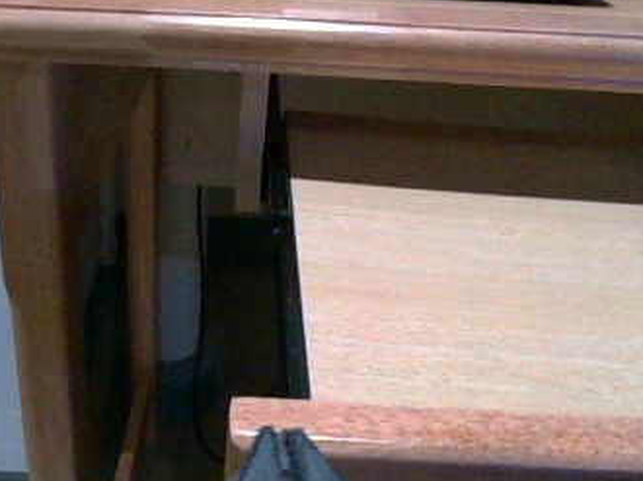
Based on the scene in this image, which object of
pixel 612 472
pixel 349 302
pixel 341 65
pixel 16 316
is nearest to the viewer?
pixel 612 472

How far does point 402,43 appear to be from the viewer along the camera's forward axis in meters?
0.36

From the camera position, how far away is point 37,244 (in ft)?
1.35

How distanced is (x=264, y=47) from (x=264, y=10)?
2.1 cm

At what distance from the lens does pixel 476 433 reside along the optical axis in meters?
0.22

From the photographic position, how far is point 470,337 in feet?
0.95

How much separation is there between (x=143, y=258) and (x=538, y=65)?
2.030 ft

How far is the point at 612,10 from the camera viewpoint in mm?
415

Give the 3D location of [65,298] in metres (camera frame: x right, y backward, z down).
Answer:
(-0.148, -0.435, 0.034)

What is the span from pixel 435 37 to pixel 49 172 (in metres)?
0.20

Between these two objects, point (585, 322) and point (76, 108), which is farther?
point (76, 108)

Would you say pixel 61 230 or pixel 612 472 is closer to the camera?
pixel 612 472

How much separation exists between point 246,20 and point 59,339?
219mm

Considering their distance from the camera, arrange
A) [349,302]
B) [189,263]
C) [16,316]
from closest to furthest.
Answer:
1. [349,302]
2. [16,316]
3. [189,263]

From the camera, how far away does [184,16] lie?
0.35 meters

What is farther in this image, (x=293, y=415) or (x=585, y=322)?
(x=585, y=322)

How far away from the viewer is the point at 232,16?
353 mm

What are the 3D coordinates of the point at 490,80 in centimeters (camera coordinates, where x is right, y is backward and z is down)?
(7.5, -37.5, -7.2)

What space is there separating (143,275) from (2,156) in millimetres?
537

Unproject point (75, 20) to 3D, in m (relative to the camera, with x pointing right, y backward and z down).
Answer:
(-0.111, -0.344, -0.099)

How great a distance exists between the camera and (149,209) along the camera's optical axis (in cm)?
86.1

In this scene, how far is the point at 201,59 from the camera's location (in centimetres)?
35.5

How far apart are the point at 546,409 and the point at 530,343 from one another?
0.04 metres
